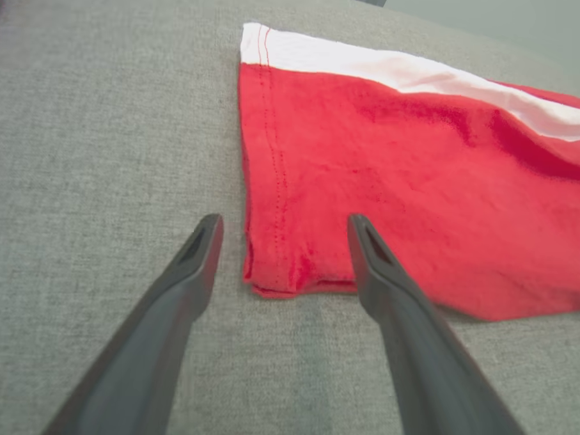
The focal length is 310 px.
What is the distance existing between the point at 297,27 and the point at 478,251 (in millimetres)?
203

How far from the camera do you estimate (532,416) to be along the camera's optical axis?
0.140 metres

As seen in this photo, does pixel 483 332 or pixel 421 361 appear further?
pixel 483 332

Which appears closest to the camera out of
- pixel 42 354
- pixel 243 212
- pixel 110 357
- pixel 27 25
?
pixel 110 357

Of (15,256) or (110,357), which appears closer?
(110,357)

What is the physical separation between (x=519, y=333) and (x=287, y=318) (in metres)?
0.117

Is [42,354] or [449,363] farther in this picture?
[42,354]

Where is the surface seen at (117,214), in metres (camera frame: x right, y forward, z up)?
(-0.072, 0.126, 0.001)

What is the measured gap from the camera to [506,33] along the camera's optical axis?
671 mm

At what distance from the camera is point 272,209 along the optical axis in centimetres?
13.3

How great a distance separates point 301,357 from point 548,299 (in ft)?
0.423

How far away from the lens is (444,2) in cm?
60.8

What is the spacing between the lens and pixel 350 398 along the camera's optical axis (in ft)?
0.397

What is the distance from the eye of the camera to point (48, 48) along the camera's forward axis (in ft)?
0.519

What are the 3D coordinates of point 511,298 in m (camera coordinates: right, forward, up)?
(0.105, 0.151, -0.038)

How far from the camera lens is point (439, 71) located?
0.194m

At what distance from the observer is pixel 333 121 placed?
6.94 inches

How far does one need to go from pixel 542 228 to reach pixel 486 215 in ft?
0.130

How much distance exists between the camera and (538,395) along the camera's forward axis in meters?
0.144

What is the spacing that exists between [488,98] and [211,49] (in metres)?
0.180

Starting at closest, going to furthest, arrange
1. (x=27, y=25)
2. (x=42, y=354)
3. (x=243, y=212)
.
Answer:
(x=42, y=354)
(x=243, y=212)
(x=27, y=25)

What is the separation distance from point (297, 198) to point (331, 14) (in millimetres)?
215

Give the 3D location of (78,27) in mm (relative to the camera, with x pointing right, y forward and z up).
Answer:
(-127, 173, 114)
